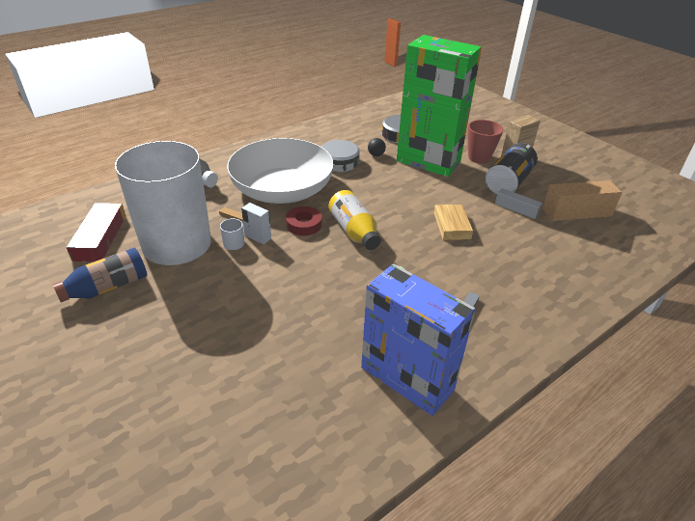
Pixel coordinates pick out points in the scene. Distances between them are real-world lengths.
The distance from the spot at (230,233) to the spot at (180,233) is 0.082 m.
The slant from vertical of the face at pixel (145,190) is 0 degrees.
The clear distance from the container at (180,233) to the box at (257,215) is 0.057 m.
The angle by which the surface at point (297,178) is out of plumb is 90 degrees.
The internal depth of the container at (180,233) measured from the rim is 0.156 m.
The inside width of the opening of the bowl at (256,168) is 0.202 m.
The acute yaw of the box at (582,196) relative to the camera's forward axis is 80 degrees.
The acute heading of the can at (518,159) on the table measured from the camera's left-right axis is 56 degrees.
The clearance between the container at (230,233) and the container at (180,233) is 0.020 m.
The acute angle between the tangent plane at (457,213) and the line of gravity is 90 degrees.
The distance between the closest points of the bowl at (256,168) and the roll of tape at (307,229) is 0.014 m.
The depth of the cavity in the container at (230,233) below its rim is 0.034 m.
